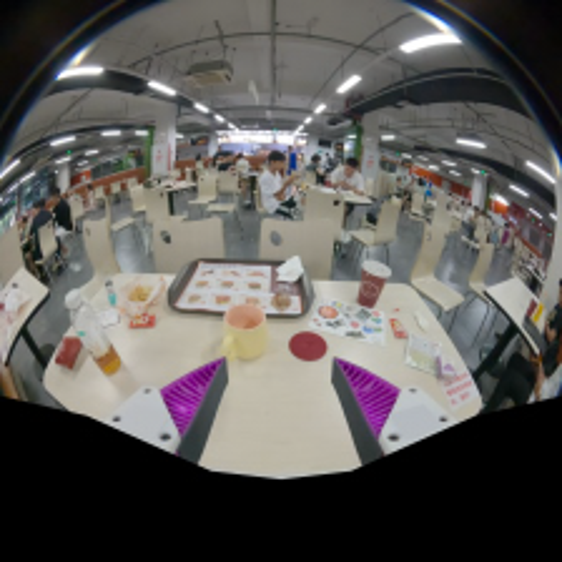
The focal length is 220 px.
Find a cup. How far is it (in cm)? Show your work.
Position in the image: (242, 319)
Edge pixels: (244, 304), (244, 357)
Size in pixels = 357 - 304 = 53 px
Actual size ~ 11.6 cm
Depth = focal length * actual size / size in pixels = 220 * 11.6 / 53 = 48.2 cm
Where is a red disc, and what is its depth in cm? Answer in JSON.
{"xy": [307, 347], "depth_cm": 49.7}
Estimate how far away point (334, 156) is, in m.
6.833
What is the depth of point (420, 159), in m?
5.968
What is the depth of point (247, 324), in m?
0.493
